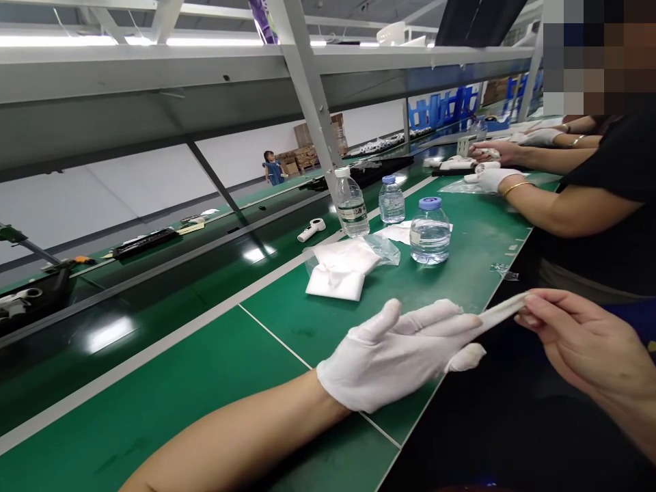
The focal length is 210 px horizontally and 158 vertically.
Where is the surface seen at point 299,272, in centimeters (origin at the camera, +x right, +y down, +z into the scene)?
(-6.6, 8.2, 48.9)

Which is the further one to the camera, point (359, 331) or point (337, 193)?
point (337, 193)

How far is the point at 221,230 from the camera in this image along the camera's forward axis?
3.537 feet

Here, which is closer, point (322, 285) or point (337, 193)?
point (322, 285)

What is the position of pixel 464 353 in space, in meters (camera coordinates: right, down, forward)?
(0.121, 0.128, 0.203)

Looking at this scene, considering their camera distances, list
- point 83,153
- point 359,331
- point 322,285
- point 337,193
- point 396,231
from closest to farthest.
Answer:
point 359,331
point 322,285
point 337,193
point 396,231
point 83,153

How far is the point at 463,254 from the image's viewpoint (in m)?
0.446

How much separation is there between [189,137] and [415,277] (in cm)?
115.4

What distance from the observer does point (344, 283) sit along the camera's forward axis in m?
0.376

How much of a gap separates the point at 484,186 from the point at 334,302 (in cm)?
58.8

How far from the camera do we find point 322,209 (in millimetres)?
1116

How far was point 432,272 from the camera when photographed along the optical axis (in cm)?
41.9

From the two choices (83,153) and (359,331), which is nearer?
(359,331)

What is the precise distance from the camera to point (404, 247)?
1.619ft

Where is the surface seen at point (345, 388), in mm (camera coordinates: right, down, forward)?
(15, 164, 187)

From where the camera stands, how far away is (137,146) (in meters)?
0.793

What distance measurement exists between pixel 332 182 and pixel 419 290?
1.219 feet

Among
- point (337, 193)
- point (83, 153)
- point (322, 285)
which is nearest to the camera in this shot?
point (322, 285)

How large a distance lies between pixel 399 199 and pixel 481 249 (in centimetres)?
25.0

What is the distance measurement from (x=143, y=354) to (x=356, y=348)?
0.411 metres

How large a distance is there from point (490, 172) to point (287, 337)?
2.364 ft

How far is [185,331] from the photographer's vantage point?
39.0 cm

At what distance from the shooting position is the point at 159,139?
2.712 feet
